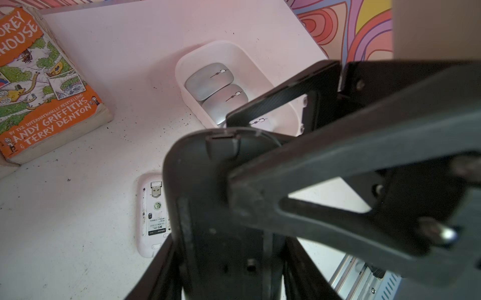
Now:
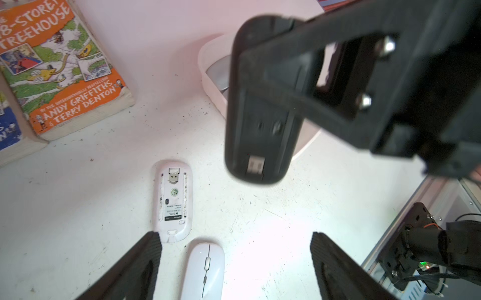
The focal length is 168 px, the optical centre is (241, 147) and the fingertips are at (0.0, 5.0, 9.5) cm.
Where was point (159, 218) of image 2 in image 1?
[143, 233]
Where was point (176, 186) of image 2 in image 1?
[159, 199]
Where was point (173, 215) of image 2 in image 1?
[157, 229]
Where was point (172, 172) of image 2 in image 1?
[154, 185]
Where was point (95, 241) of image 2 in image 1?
[75, 264]
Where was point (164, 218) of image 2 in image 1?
[147, 233]
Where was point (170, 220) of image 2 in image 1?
[154, 234]
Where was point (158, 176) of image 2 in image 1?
[140, 191]
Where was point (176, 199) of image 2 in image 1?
[160, 213]
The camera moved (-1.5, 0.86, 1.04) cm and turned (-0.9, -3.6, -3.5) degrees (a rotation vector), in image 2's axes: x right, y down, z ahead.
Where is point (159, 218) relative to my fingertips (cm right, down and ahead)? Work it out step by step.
Same point in image 1: (143, 233)
Lens distortion: small
With the camera's turn undone = (143, 233) rotated by (0.9, 3.6, 3.5) degrees = (153, 221)
Parallax in x = 153 - 159 = -6 px, too small to triangulate
Depth by eye ~ 24.4 cm
Right of the camera ~ -11.8 cm
Down from the camera ~ 9.7 cm
Offset = (right, down, depth) - fingertips = (-11.8, 9.7, 24.4) - (0.0, 5.0, 9.5) = (-11.8, 4.7, 14.9) cm
Between the fingers? no
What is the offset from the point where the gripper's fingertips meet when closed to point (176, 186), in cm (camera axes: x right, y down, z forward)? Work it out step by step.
Same point in image 1: (159, 199)
Lens distortion: small
With the camera's turn undone = (159, 199) rotated by (0.9, 3.6, 3.5) degrees = (169, 190)
Parallax in x = 169 - 176 = -7 px, too small to triangulate
Depth by eye ~ 26.1 cm
Right of the camera ~ -10.0 cm
Down from the camera ~ 5.8 cm
Offset = (right, down, depth) - fingertips = (-10.0, 5.8, 26.1) - (0.0, 5.0, 9.5) = (-10.0, 0.8, 16.6) cm
Between the fingers? no
